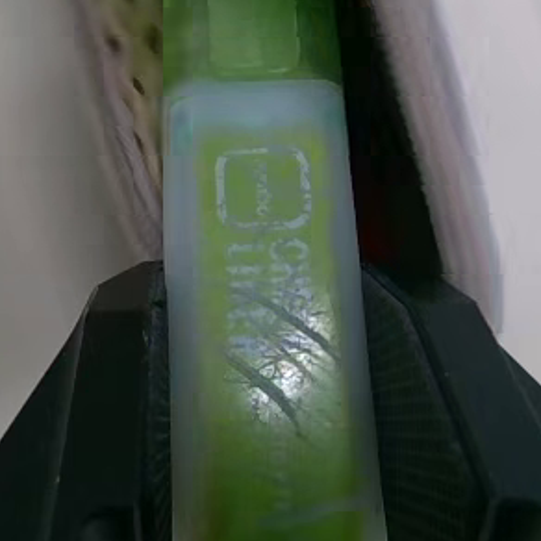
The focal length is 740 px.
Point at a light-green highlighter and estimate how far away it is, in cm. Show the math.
Location: (256, 358)
Endpoints: (168, 291), (360, 286)
Size in the image = sqrt((360 - 168)^2 + (291 - 286)^2) = 192 px
Real size: about 2.2 cm
Depth = focal length * real size / size in the image = 740 * 2.2 / 192 = 8.5 cm
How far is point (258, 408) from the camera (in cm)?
7.9
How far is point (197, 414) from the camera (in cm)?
8.0
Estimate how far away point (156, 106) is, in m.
0.11
